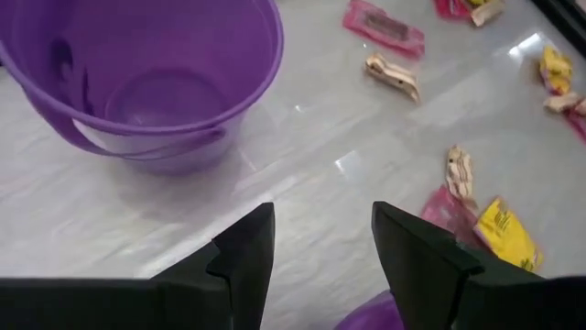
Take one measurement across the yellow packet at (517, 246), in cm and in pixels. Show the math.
Actual size ≈ 7.8 cm
Edges: (484, 211), (537, 267)
Size in pixels = √((537 − 484)² + (267 − 211)²) = 77 px
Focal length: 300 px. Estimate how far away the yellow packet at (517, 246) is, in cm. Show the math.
Distance from the camera = focal length × actual size / size in pixels = 300 × 7.8 / 77 = 30.4 cm
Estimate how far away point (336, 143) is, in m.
0.304
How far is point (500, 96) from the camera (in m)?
0.402
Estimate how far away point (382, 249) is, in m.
0.095
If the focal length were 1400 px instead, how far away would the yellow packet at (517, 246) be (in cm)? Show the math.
Distance from the camera = focal length × actual size / size in pixels = 1400 × 7.8 / 77 = 141.8 cm
